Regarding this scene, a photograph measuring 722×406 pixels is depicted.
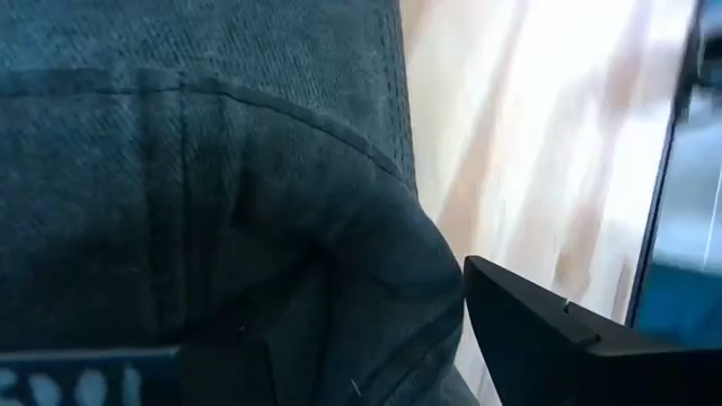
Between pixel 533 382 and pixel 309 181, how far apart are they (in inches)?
2.42

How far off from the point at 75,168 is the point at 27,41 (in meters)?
0.022

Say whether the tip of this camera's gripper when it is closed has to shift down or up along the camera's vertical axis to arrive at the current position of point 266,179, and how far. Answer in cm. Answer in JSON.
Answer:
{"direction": "up", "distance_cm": 2.5}

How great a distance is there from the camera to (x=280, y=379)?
2.60 inches

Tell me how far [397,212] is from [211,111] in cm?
4.6

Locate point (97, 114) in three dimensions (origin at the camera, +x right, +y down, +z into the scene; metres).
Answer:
(-0.048, -0.017, 0.065)

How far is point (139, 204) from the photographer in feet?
0.229

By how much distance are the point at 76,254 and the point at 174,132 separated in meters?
0.029

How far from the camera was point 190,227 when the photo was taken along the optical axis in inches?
2.90

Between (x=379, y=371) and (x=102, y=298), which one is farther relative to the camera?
(x=379, y=371)

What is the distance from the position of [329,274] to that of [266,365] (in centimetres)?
3.3

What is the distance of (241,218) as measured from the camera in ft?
0.255

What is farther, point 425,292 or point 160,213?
point 425,292

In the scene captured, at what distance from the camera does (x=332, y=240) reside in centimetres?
8.7

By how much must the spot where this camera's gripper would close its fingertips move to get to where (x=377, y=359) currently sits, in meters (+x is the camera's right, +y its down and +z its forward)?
(-0.007, 0.020, -0.017)

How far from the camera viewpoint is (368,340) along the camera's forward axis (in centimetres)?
9.2

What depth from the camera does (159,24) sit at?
0.222 feet

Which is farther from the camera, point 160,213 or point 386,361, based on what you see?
point 386,361

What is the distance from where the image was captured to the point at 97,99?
6.5 centimetres

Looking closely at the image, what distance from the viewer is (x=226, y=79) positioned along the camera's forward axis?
7.3cm

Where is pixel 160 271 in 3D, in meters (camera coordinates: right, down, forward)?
(-0.041, 0.013, 0.074)

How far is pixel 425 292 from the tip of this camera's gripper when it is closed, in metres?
0.017

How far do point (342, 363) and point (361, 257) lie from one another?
0.029 metres

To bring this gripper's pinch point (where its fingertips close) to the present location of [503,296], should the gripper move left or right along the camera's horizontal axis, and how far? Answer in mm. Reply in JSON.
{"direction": "right", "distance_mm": 21}

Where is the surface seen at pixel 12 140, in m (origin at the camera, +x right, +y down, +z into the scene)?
(-0.059, -0.011, 0.060)
